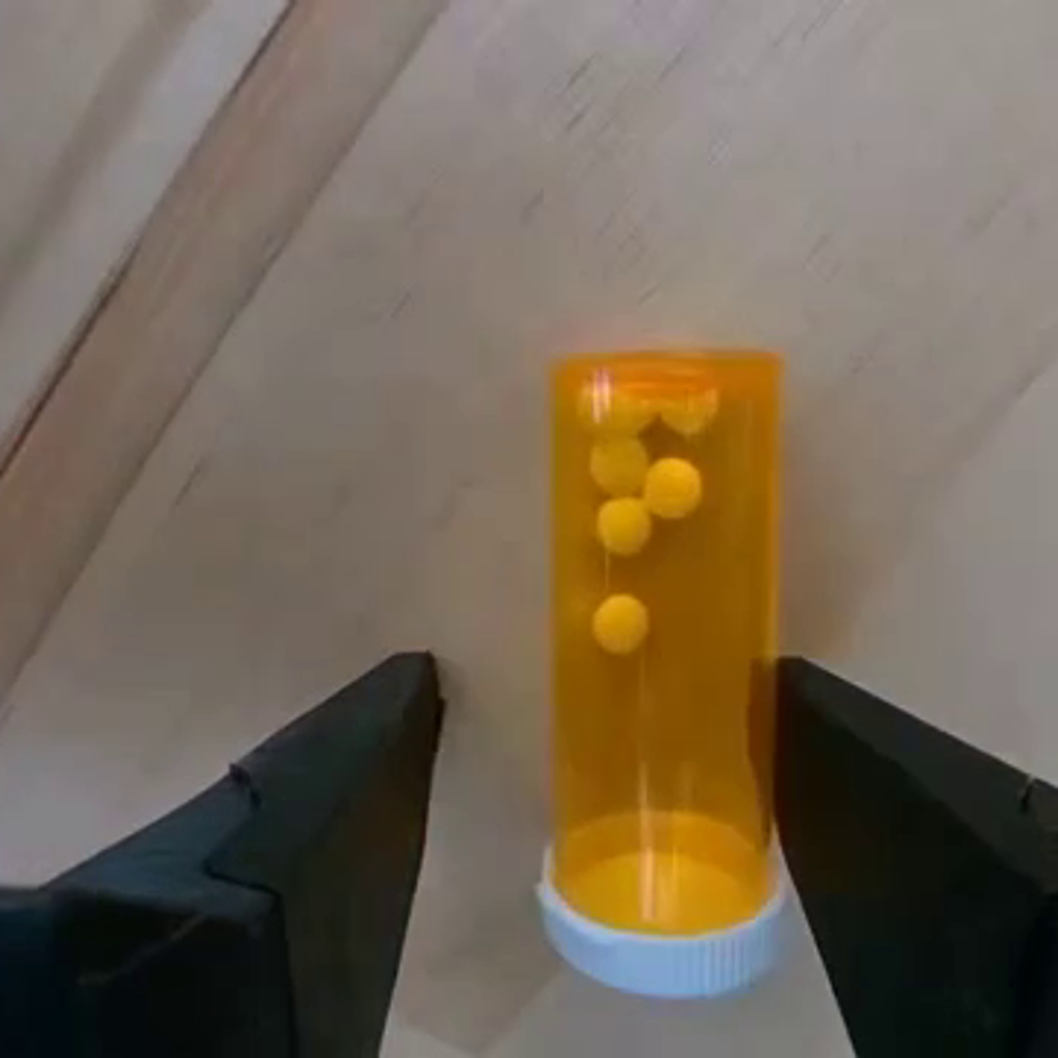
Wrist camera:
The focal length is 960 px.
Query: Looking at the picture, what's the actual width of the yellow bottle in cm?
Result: 2.3 cm.
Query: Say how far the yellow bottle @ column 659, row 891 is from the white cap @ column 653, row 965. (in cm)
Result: 0.7 cm.
